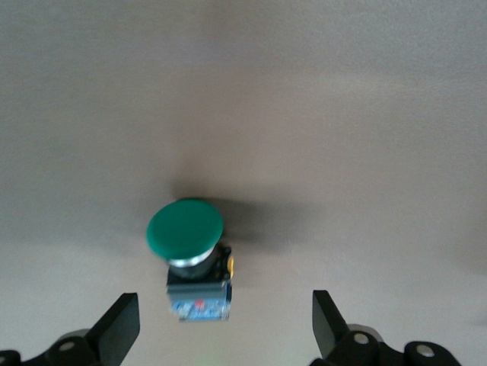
Where in the image can you see the green button? Don't guess: give "skip" if it isn't shown.

(x=191, y=255)

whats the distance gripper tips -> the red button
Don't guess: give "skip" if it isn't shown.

skip

